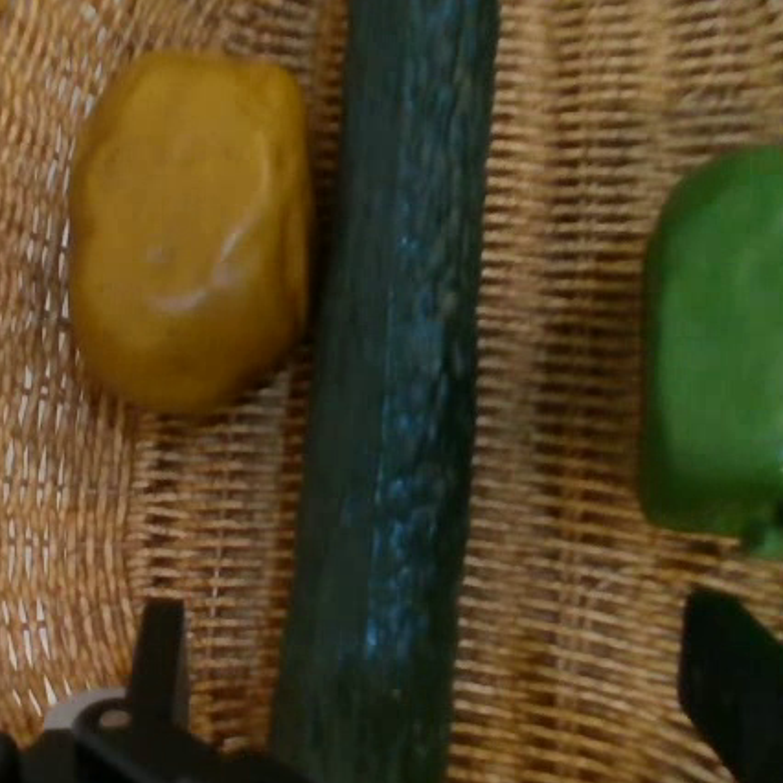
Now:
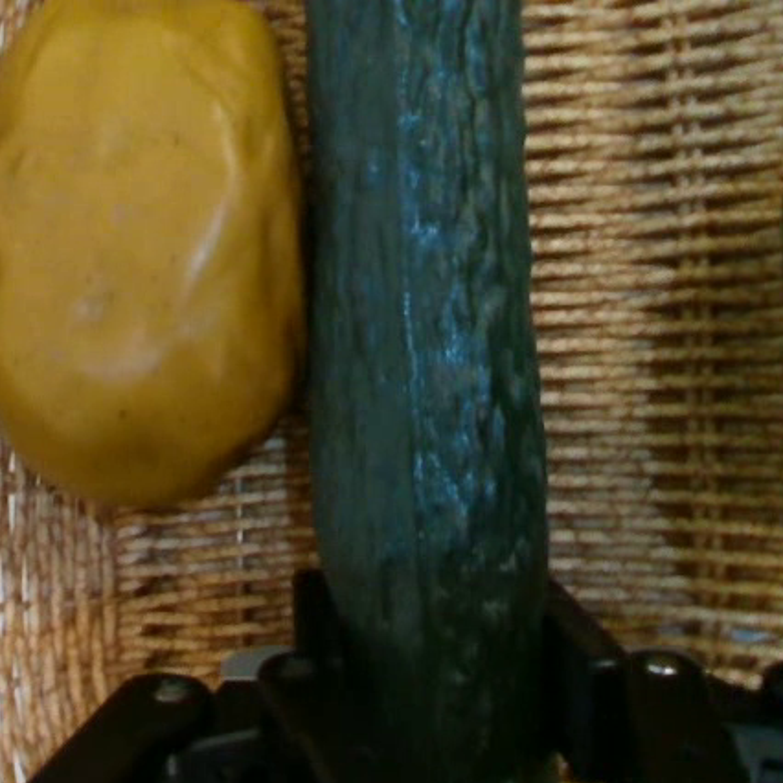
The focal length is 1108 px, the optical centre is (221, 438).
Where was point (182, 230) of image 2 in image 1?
[225, 208]
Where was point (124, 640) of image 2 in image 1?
[130, 524]
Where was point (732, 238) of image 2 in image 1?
[611, 282]
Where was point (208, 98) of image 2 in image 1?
[254, 122]
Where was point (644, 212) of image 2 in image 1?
[551, 258]
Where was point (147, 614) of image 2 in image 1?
[151, 507]
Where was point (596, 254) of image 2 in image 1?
[513, 283]
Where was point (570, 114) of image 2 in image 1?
[507, 182]
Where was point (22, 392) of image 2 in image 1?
[96, 307]
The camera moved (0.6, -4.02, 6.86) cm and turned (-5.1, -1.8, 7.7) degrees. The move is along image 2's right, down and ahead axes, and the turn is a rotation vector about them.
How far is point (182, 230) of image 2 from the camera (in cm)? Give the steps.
In image 1: (225, 208)
Lens distortion: small
Without the rotation = (225, 208) rotated by (5.1, 1.8, -7.7) degrees = (222, 102)
Parallax in y = 102 − 230 = -128 px
Pixels from centre = 102 − 438 = -336 px
Depth = (focal length × move down − pixels from centre × move ahead) / parallax = (1108 × (-4.02) − (-336) × 6.86) / (-128) = (-4454.16 − (-2304.96)) / (-128) = -2149.2 / (-128) = 16.8 cm
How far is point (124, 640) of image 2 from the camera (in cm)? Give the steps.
In image 1: (130, 524)
Lens distortion: small
Without the rotation = (130, 524) rotated by (5.1, 1.8, -7.7) degrees = (171, 434)
Parallax in y = 434 − 640 = -206 px
Pixels from centre = 434 − 438 = -4 px
Depth = (focal length × move down − pixels from centre × move ahead) / parallax = (1108 × (-4.02) − (-4) × 6.86) / (-206) = (-4454.16 − (-27.44)) / (-206) = -4426.72 / (-206) = 21.5 cm
